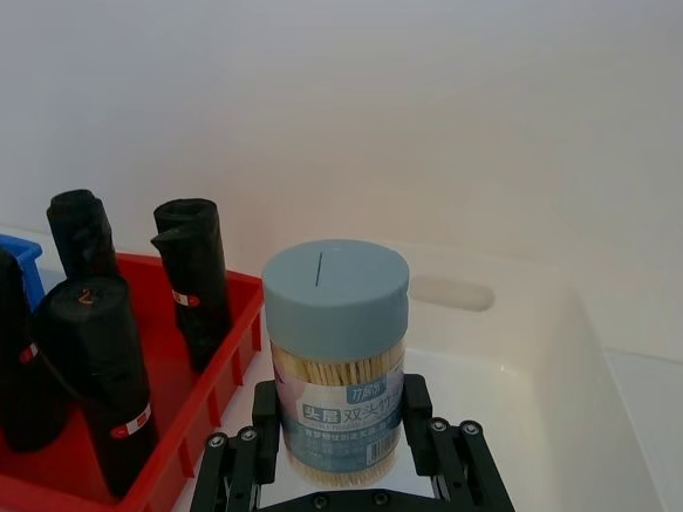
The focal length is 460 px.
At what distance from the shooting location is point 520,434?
0.385 meters

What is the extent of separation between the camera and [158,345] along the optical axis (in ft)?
1.479

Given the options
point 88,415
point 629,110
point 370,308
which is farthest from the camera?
point 629,110

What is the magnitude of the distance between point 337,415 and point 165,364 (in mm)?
337

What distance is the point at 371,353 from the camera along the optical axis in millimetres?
135

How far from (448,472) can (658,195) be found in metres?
0.381

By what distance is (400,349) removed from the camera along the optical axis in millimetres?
145

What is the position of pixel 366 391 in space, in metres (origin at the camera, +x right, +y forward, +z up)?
(0.007, 0.140, -0.041)

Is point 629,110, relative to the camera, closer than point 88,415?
No

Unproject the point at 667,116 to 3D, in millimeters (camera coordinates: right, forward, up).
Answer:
(258, 368, 111)

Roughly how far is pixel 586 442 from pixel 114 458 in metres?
0.311

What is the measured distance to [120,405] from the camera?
27.1cm

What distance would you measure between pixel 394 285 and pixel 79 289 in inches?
8.13

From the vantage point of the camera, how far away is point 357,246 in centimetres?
15.2

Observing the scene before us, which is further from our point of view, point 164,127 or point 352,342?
point 164,127

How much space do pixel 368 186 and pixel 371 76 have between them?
0.346ft

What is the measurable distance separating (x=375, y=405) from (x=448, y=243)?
35.0 cm

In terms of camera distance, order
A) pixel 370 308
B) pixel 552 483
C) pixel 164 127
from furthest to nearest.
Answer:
pixel 164 127, pixel 552 483, pixel 370 308

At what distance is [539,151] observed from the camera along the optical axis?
0.406m

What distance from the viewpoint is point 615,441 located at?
0.278 metres

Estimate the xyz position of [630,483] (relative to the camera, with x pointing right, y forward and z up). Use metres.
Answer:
(0.159, 0.257, -0.125)

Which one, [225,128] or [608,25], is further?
[225,128]

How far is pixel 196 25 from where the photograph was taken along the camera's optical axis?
0.422 meters
